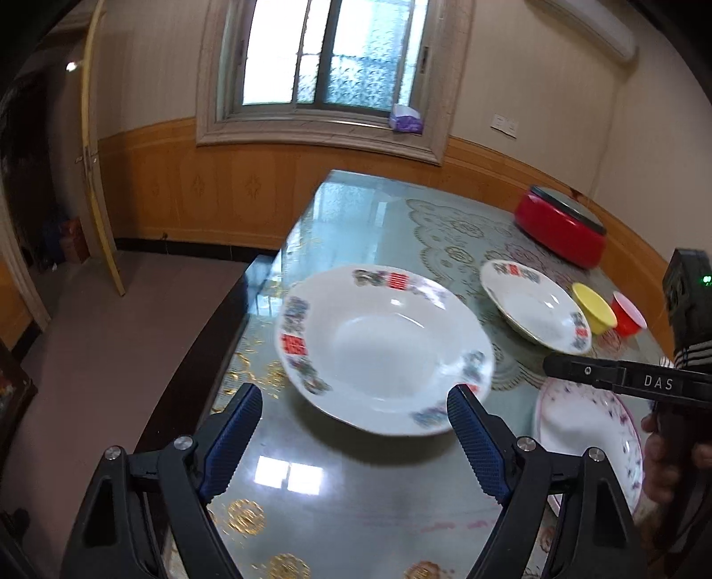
Estimate how far from the lens the spot at 322,282 is.
Answer: 0.9 feet
Estimate the extra distance from the camera to the spot at 138,217 compared with the spot at 411,267.
Answer: 3.6 feet
How far back from the lens is the spot at 267,176?
Answer: 4.5 feet
What's the distance to the spot at 351,139 from the camera position?
Answer: 4.0 feet
The spot at 350,110 is how far from the camera?
Answer: 4.0 feet
Work out how far the spot at 484,231 is from the camera's viewpoint.
Answer: 1.9 feet
